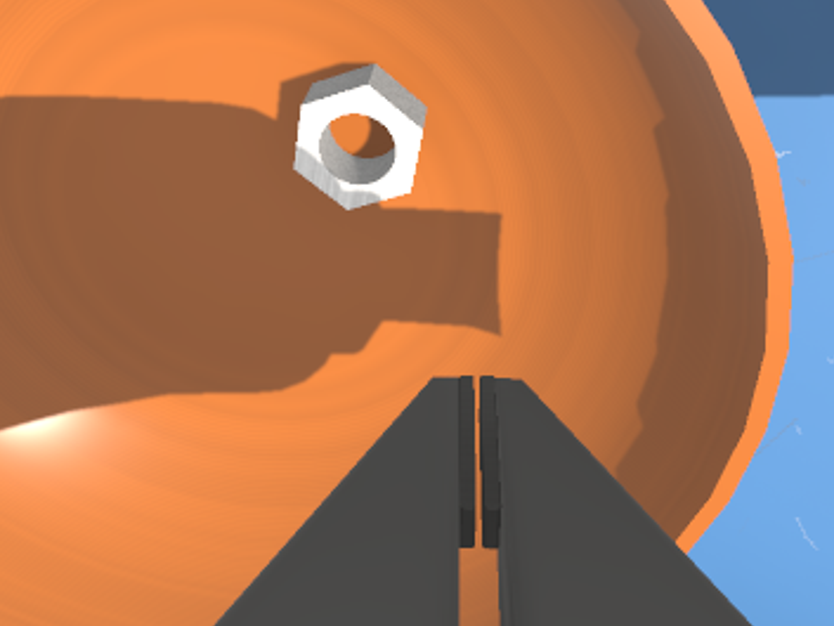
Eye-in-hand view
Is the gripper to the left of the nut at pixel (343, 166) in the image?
Nope.
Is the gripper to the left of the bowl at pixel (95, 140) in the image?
Nope.
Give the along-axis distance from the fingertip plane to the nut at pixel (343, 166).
~0.031 m.
